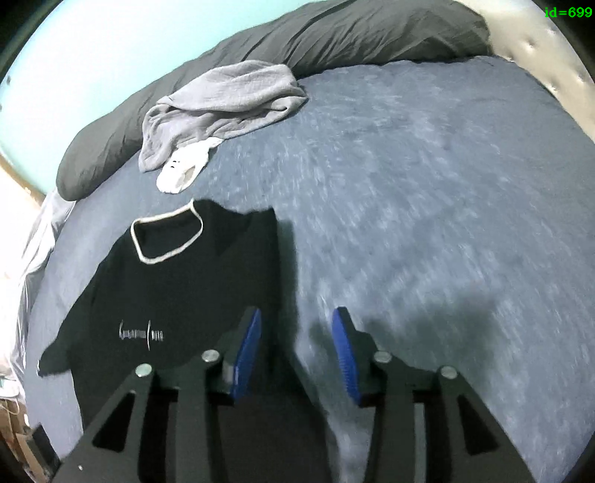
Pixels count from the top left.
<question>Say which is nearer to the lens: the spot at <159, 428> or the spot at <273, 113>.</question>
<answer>the spot at <159, 428></answer>
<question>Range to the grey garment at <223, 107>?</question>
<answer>373mm</answer>
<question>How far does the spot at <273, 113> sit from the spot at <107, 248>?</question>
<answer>447mm</answer>
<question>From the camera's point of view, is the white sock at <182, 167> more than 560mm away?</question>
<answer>no</answer>
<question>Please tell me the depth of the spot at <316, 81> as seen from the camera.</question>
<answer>436mm</answer>
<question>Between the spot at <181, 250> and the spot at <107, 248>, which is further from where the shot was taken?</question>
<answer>the spot at <107, 248></answer>
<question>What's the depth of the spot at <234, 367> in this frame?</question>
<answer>71mm</answer>
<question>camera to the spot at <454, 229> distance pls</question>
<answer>178mm</answer>
